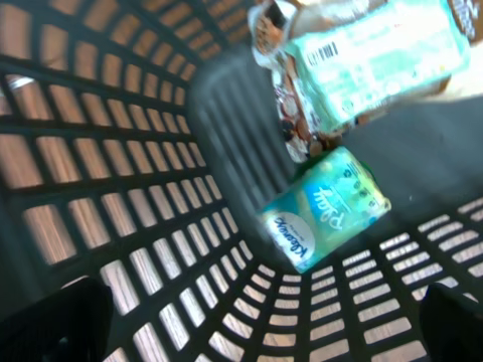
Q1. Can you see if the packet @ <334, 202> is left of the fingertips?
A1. No

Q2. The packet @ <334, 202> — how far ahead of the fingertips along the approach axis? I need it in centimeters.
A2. Roughly 11.1 cm

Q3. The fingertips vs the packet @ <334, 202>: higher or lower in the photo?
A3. Lower

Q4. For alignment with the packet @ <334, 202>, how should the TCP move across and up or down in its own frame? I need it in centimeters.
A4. Right: 4.7 cm; down: 3.2 cm

